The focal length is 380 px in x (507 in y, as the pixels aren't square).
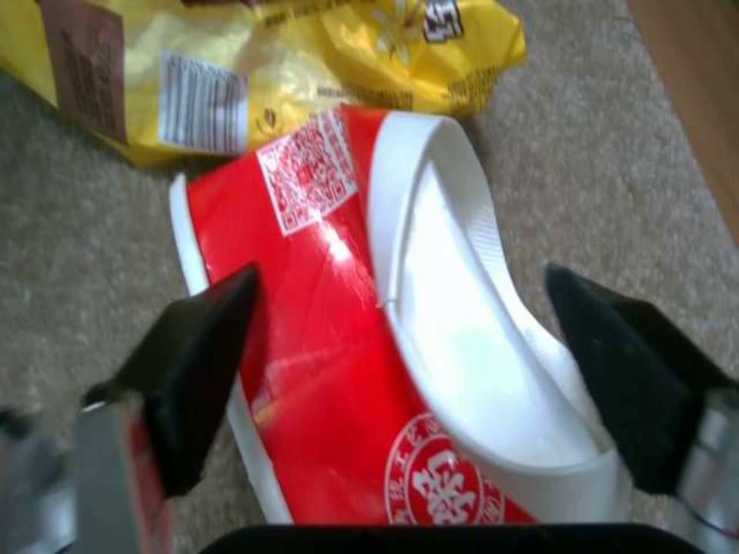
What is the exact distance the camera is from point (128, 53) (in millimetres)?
162

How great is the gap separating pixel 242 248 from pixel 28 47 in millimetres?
124

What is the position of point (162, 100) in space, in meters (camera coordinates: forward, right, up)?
(0.162, -0.090, 0.057)

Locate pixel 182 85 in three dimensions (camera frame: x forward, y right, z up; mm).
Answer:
(163, -82, 62)

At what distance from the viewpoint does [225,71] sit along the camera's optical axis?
0.167 m

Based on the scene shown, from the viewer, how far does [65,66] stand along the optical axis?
0.158m

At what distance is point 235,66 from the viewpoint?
16.8 cm

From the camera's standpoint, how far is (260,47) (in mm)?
171

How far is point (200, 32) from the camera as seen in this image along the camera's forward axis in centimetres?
16.7

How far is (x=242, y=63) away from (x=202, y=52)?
18 mm

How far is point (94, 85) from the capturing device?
0.159 m

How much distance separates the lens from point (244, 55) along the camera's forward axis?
17.0 cm

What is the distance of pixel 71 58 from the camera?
158 mm

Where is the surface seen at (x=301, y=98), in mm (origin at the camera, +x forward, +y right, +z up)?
(169, -31, 60)
